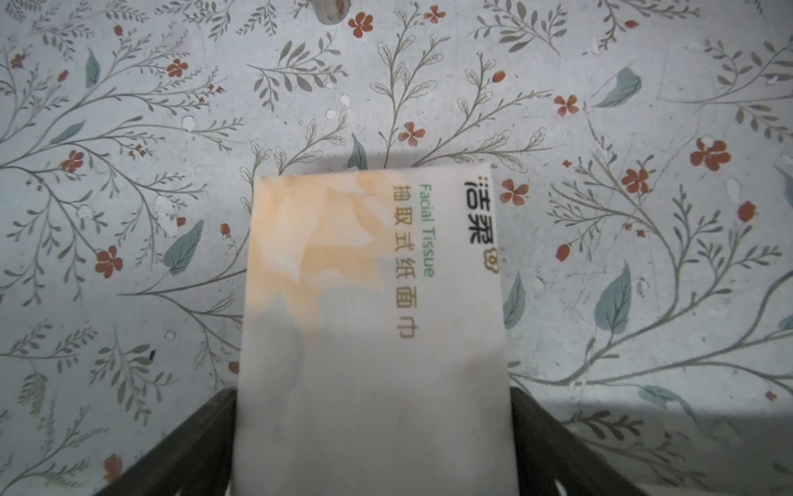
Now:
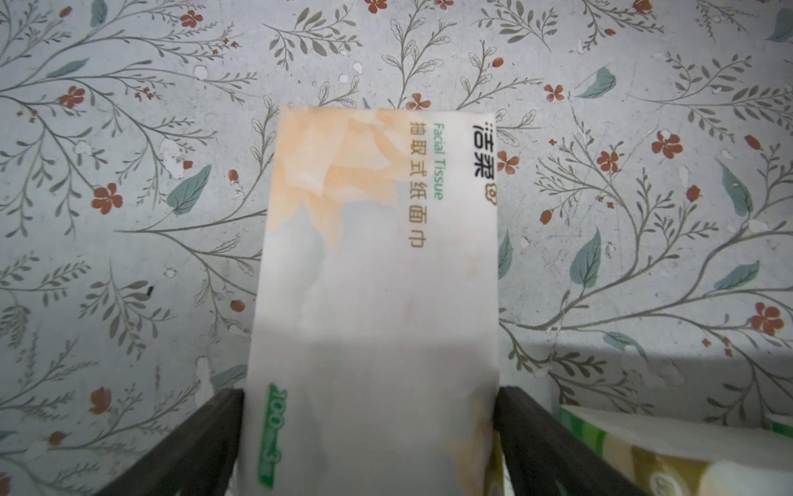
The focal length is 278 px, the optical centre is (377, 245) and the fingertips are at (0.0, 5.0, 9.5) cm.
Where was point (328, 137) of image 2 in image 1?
[304, 213]
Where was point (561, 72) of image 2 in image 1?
[574, 79]
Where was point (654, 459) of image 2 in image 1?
out of view
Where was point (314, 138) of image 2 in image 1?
[289, 214]
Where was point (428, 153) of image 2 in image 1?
[415, 222]
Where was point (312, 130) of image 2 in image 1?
[287, 206]
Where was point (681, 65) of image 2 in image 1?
[724, 53]
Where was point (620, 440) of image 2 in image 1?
out of view
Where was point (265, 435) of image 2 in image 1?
out of view
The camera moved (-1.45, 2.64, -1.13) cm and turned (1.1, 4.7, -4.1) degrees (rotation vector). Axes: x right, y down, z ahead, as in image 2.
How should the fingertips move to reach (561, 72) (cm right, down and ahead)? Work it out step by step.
In image 1: (574, 79)
Lens distortion: small
Without the rotation = (574, 79) rotated by (-1.1, -4.7, 4.1) degrees = (550, 107)
Disparity in y = 107 − 72 = 35 px
Pixels from centre = 107 − 245 = -138 px
Depth = (focal length × move down − pixels from centre × move ahead) / disparity = (278 × 2.64 − (-138) × (-1.13)) / 35 = (733.92 − 155.94) / 35 = 577.98 / 35 = 16.5 cm
Right of the camera ≈ 11.0 cm
Down from the camera ≈ -9.7 cm
Offset = (right, down, depth) − fingertips = (11.0, -9.7, 16.5) − (0.0, 5.0, 9.5) = (11.0, -14.7, 7.0) cm
Between the fingers? no
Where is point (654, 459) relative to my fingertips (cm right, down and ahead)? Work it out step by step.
In image 1: out of view, so can't triangulate
Estimated depth ≈ 8.6 cm
Right of the camera ≈ 8.6 cm
Down from the camera ≈ 6.2 cm
Offset = (right, down, depth) − fingertips = (8.6, 6.2, 8.6) − (0.0, 5.0, 9.5) = (8.6, 1.2, -0.9) cm
Between the fingers? no
